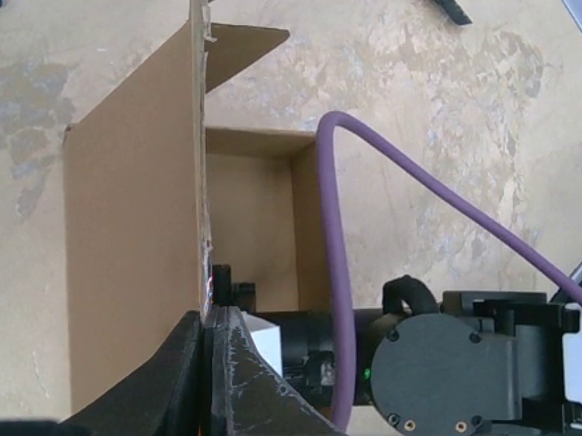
The point at <245, 166> lies at roughly 46cm from the camera.
The range from the camera to the point at <365, 176> is 51cm.
Between the point at <306, 337> and the point at <341, 141>, the one more in the foreground is the point at <306, 337>.
In this image, the depth of the point at <358, 104> is roughly 51cm.
